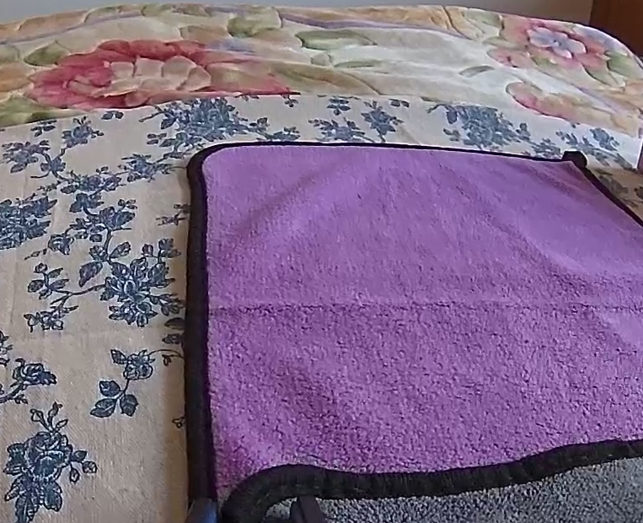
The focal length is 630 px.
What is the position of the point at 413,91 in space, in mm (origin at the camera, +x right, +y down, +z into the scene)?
(95, -174, 621)

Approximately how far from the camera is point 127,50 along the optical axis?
2.194ft

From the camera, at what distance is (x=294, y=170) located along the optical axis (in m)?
0.367

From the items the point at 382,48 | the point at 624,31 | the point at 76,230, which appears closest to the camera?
the point at 76,230

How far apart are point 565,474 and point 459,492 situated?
0.129ft

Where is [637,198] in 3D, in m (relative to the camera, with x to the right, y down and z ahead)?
(0.235, -0.055, 0.426)

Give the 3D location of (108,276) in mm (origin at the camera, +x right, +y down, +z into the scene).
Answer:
(-92, 5, 263)

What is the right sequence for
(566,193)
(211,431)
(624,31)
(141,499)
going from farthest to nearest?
(624,31), (566,193), (211,431), (141,499)

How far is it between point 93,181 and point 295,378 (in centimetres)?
20.0

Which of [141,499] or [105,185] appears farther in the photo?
[105,185]

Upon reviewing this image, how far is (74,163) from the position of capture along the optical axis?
37.2 cm

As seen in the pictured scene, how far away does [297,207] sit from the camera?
325 millimetres

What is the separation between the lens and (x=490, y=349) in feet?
0.783

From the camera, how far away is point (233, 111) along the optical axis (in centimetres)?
46.1

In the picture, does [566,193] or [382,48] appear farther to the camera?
[382,48]

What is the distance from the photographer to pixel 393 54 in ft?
2.462

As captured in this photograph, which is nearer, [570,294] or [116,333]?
[116,333]

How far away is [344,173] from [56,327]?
20.0 cm

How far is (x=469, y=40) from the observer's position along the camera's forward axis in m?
0.837

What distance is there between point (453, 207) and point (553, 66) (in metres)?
0.603

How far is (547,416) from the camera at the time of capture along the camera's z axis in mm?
209

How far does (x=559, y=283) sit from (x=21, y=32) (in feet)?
2.418

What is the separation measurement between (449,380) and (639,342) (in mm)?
105
